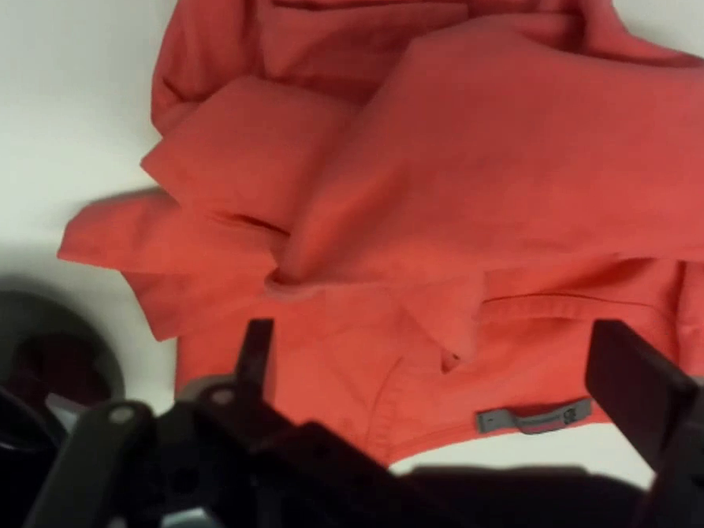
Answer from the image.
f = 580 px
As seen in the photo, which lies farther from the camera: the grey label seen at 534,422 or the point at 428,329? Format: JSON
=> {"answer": "grey label seen at 534,422"}
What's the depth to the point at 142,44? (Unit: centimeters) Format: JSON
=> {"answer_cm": 25.7}
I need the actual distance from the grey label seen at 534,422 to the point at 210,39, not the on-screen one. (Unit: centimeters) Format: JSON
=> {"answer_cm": 27.0}
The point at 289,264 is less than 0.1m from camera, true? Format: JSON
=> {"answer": false}
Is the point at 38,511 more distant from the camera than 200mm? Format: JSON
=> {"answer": false}
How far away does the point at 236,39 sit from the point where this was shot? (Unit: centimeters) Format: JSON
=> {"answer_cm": 25.1}
